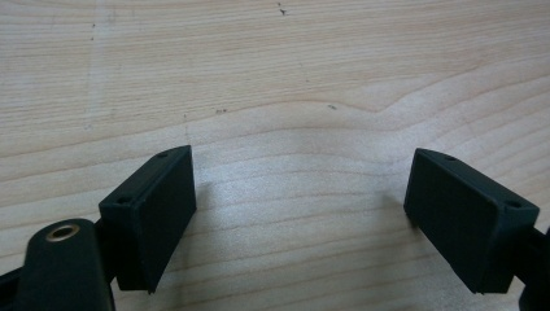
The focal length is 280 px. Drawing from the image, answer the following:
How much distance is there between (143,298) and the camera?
0.083m

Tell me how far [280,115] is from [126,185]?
0.228 ft

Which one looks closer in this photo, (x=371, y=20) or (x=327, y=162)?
(x=327, y=162)

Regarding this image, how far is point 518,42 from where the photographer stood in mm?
142

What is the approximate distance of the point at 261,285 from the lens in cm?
9.1

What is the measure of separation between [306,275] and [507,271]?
5.3 cm

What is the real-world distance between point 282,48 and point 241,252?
0.097 metres

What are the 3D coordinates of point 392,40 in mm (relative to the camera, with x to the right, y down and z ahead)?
(59, -58, 142)

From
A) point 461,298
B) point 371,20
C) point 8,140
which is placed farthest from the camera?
point 371,20

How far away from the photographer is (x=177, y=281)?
0.091 metres

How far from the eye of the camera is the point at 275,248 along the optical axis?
96 mm

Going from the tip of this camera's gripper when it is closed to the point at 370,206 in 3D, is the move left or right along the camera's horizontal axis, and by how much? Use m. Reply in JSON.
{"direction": "right", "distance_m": 0.025}

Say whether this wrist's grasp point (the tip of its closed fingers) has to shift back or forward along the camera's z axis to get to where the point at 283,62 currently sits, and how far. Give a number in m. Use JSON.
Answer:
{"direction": "forward", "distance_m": 0.021}

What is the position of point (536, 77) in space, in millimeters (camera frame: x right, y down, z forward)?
(123, -37, 132)

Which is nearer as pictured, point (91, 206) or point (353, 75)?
point (91, 206)

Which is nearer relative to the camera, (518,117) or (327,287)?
(327,287)

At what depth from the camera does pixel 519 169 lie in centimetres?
11.0

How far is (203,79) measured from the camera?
0.425ft

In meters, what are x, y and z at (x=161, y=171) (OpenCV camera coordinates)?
(-0.030, 0.004, 0.074)

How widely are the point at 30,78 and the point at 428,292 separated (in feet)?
0.610

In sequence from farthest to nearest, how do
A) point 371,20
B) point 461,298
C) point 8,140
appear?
point 371,20 → point 8,140 → point 461,298

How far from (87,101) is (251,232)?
0.308 feet

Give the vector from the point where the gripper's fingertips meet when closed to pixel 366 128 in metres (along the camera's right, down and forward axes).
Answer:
(0.029, -0.019, 0.004)

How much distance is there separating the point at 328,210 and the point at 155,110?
3.30 inches

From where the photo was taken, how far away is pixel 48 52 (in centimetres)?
13.7

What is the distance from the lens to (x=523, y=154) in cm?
11.3

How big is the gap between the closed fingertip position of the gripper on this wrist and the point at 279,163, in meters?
0.009
